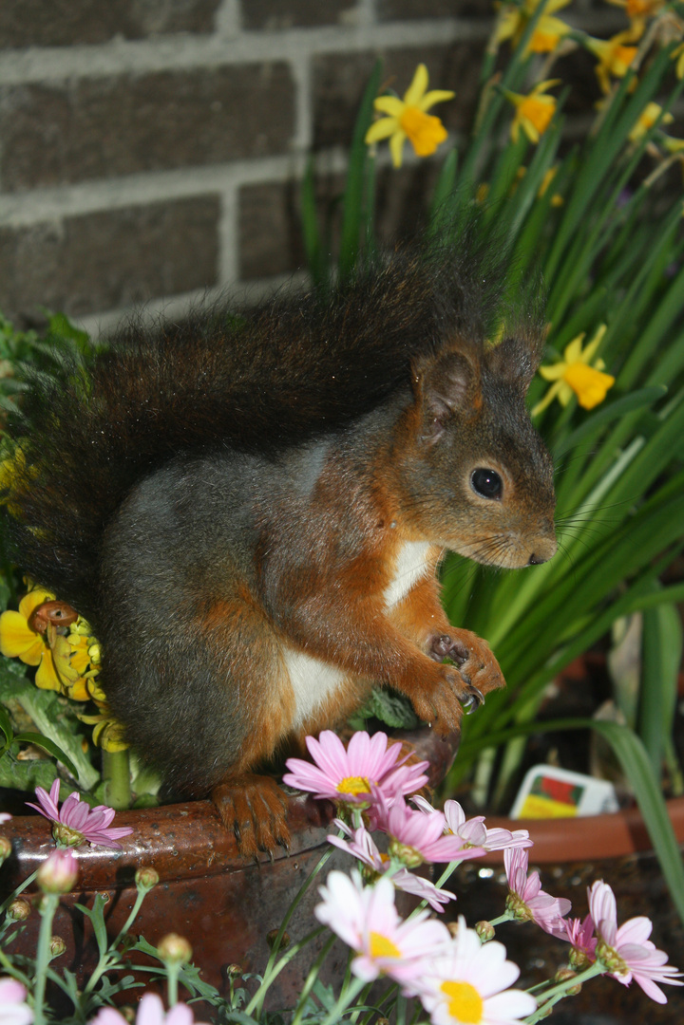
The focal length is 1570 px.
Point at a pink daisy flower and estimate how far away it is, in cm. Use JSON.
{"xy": [355, 769], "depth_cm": 46.6}
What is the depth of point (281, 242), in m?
0.923
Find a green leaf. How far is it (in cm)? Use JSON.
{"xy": [358, 183], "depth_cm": 71.1}
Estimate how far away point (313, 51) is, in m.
0.886
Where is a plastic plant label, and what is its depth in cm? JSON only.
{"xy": [562, 794], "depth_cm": 78.0}
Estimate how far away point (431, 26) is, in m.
0.949
